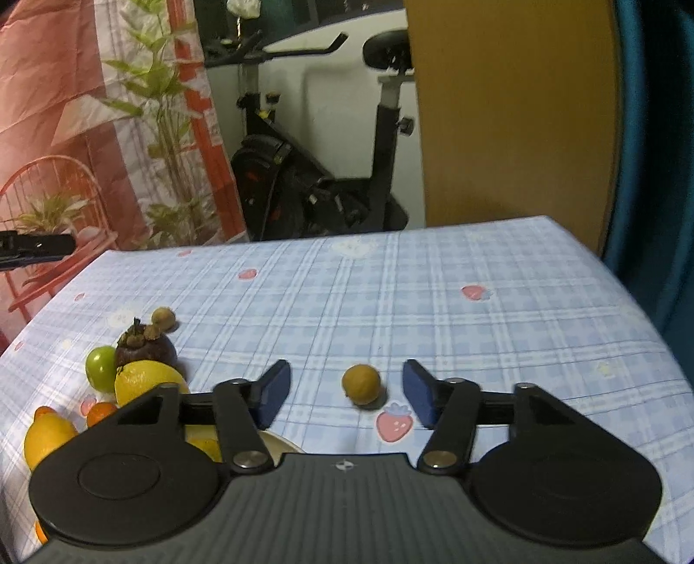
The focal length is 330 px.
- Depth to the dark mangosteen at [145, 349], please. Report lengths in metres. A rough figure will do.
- 0.22 m.
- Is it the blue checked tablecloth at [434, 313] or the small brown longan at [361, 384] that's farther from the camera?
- The blue checked tablecloth.
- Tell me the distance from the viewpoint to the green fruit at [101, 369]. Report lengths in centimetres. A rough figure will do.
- 22 cm.
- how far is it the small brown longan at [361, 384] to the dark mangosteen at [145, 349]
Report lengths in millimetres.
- 169 mm.
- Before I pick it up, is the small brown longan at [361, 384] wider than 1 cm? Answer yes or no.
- Yes.
